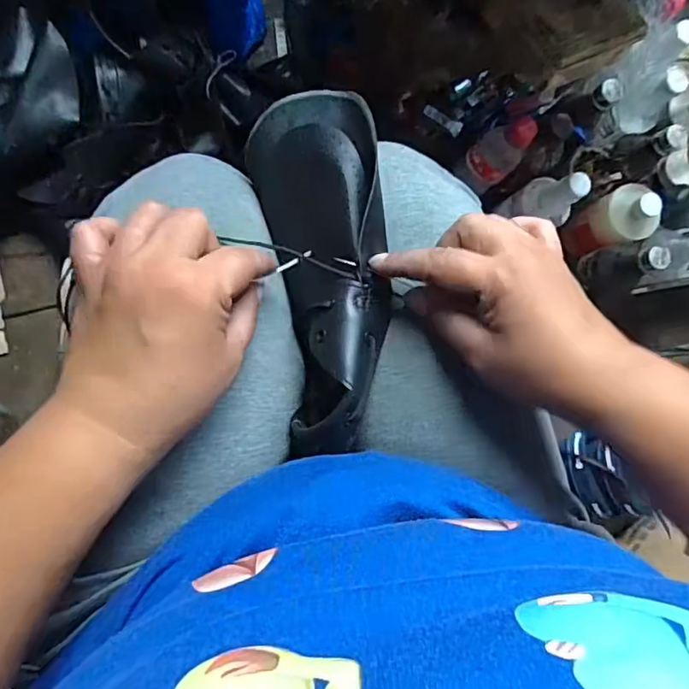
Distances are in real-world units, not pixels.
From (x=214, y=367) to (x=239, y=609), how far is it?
0.109 m

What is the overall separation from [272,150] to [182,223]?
10.1 centimetres

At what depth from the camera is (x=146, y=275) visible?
0.240 meters

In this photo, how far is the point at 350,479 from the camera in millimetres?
272

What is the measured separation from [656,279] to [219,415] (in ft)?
2.209

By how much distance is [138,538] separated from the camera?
286mm

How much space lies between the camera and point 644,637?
145 millimetres

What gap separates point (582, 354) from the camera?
0.855ft

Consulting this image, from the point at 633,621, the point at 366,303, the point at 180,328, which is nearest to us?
the point at 633,621

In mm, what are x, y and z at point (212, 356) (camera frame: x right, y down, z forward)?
(-62, 5, 253)

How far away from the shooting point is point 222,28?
0.598 metres

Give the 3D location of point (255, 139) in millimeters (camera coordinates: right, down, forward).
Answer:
(-56, -128, 337)

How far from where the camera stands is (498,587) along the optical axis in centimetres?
17.5

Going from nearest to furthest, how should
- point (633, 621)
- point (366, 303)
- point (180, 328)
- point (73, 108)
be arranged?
point (633, 621), point (180, 328), point (366, 303), point (73, 108)

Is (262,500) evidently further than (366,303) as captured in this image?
No

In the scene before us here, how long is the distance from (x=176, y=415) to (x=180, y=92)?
1.553 ft

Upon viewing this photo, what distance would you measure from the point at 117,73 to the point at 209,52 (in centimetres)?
10.1

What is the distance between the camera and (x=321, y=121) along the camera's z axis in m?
0.334

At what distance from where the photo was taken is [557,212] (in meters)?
0.682

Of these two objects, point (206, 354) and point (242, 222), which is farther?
point (242, 222)

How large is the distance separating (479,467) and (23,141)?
584 millimetres

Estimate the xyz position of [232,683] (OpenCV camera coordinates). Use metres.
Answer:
(-0.031, 0.094, 0.150)

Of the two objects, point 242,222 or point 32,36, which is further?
point 32,36
